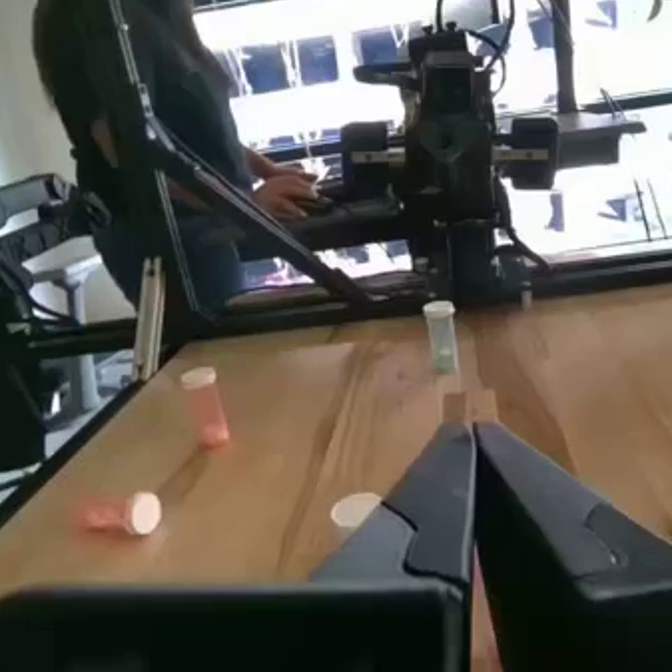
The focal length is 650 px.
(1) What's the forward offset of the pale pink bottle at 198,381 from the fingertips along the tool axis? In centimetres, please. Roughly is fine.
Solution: 36 centimetres
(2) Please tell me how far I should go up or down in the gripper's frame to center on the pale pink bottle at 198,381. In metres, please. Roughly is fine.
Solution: 0.16 metres down
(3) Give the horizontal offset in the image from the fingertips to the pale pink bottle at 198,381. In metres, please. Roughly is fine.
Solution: 0.18 metres left
